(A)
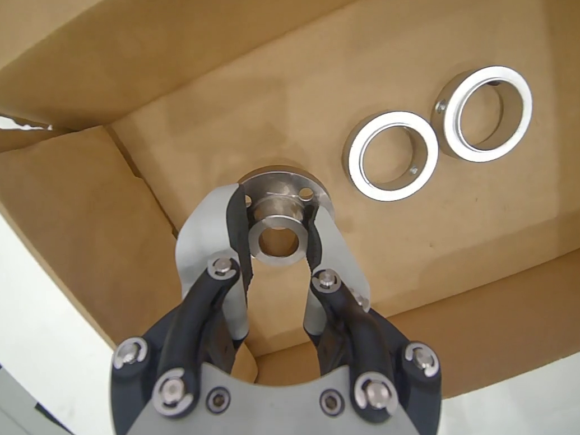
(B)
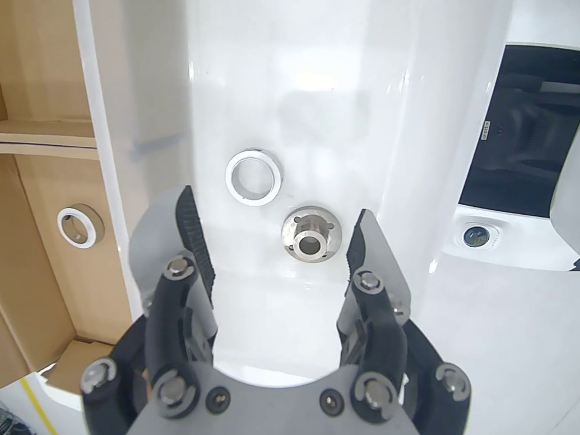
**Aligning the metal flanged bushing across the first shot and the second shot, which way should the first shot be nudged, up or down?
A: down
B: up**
A

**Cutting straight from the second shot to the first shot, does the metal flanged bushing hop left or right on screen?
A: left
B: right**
B

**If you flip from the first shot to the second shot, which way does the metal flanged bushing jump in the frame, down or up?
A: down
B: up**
A

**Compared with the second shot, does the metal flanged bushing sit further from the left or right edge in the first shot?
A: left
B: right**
A

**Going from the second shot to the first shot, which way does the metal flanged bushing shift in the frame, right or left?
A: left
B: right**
B

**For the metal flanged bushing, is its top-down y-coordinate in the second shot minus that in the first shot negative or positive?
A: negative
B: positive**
B

